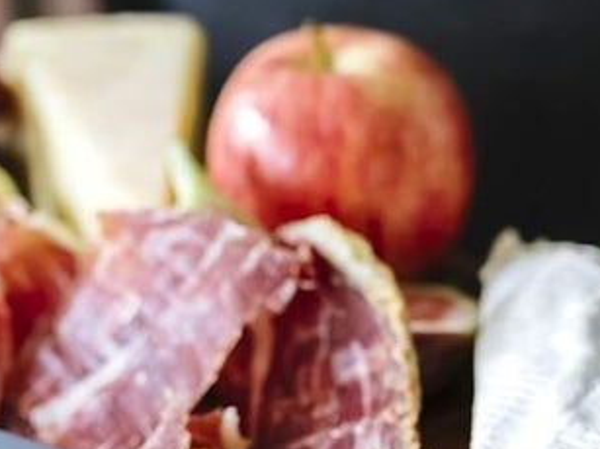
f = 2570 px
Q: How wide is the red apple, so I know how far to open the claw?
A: 7.4 centimeters
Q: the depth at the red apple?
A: 69.8 centimeters
